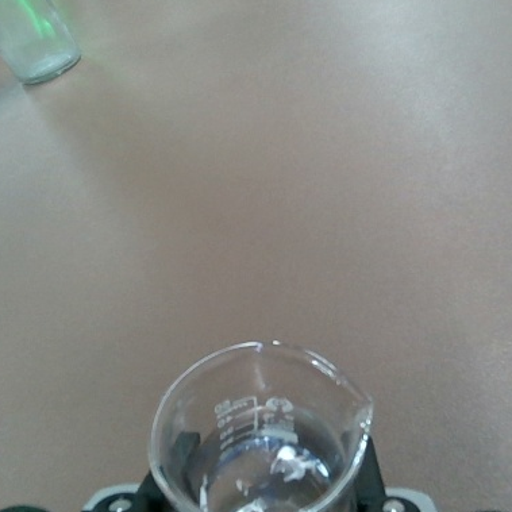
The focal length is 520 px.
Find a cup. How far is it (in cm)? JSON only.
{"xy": [261, 427], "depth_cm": 17.4}
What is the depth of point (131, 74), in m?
0.472
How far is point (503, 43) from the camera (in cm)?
32.9
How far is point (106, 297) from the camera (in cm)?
26.0
